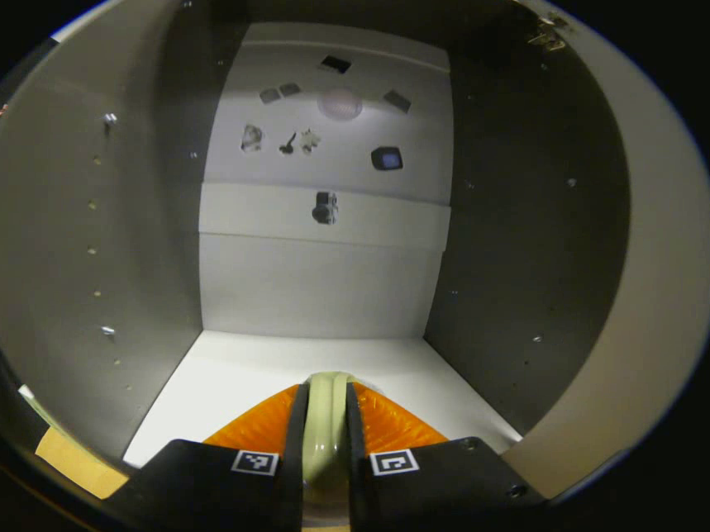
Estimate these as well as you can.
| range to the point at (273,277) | 345 mm |
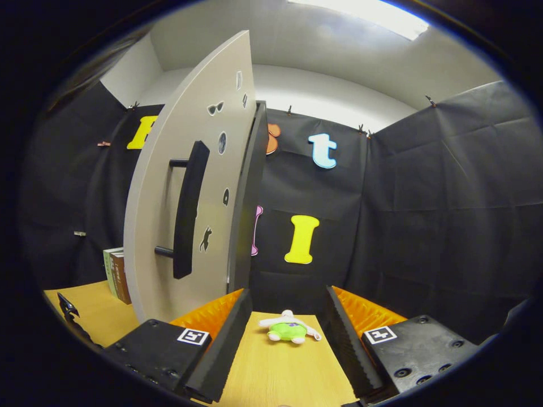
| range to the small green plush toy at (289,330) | 371 mm |
